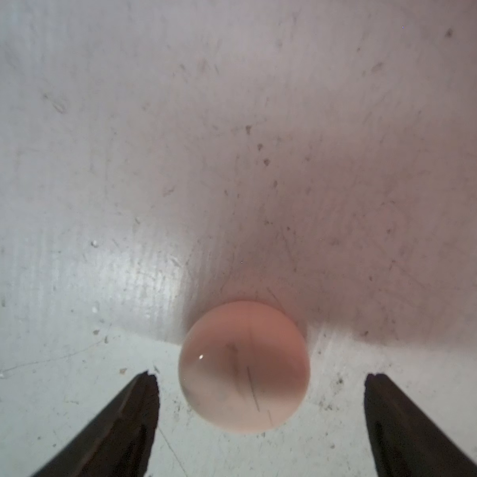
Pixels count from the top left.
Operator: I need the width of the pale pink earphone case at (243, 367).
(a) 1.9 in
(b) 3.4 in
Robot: a
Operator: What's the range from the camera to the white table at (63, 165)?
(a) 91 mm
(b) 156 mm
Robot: a
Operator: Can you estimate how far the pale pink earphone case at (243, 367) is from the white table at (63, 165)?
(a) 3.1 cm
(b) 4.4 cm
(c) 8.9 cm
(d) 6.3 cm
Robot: c
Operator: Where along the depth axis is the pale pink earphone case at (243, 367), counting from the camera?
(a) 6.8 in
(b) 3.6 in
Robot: b
